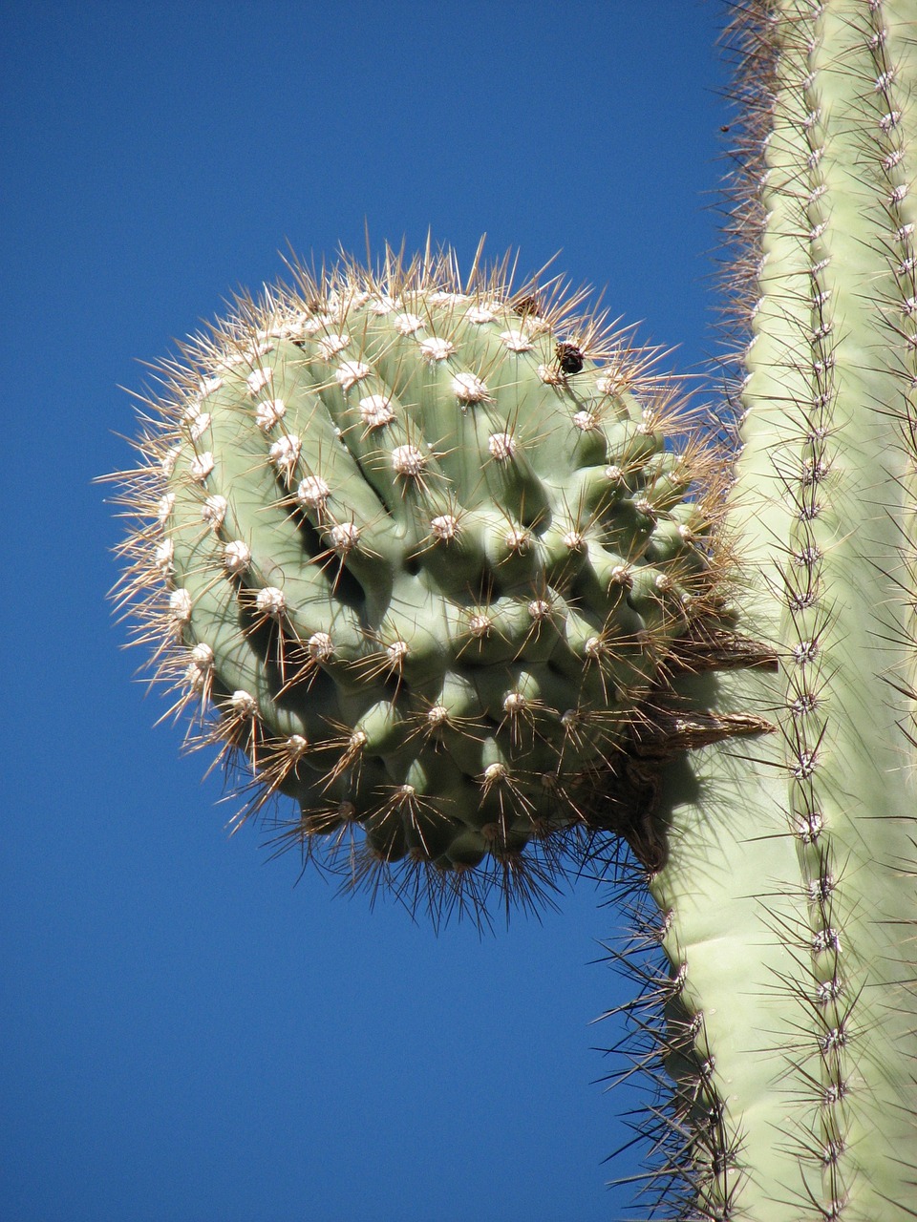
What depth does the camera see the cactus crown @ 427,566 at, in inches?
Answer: In camera coordinates, the cactus crown @ 427,566 has a depth of 31.6in.
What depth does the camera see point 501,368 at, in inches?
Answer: In camera coordinates, point 501,368 has a depth of 32.9in.
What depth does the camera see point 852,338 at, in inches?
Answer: In camera coordinates, point 852,338 has a depth of 35.7in.
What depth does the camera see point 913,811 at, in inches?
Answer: In camera coordinates, point 913,811 has a depth of 32.1in.
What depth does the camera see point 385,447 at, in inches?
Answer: In camera coordinates, point 385,447 has a depth of 31.8in.
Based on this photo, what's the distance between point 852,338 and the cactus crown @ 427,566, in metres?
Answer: Measured point to point, point 852,338 and the cactus crown @ 427,566 are 0.249m apart.
